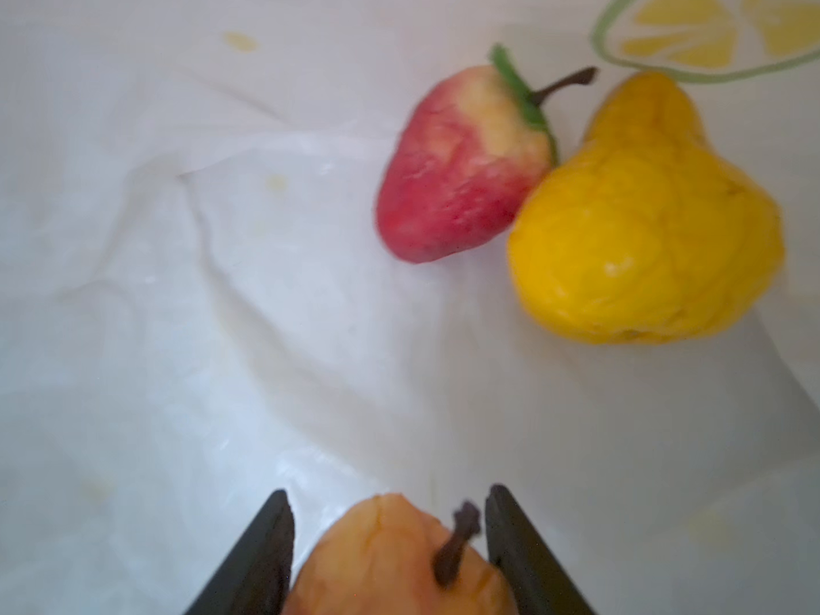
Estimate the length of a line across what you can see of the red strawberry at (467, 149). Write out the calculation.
True size ≈ 4.8 cm
Edges: (407, 122), (538, 182)
Size in pixels = √((538 − 407)² + (182 − 122)²) = 144 px
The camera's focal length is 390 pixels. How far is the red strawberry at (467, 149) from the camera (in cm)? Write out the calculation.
Depth = focal length × true size / size in pixels = 390 × 4.8 / 144 = 13.0 cm
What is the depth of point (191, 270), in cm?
18.7
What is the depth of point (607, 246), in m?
0.103
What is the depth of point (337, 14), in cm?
19.5
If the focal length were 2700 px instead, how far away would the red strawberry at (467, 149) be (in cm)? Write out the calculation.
Depth = focal length × true size / size in pixels = 2700 × 4.8 / 144 = 90.0 cm
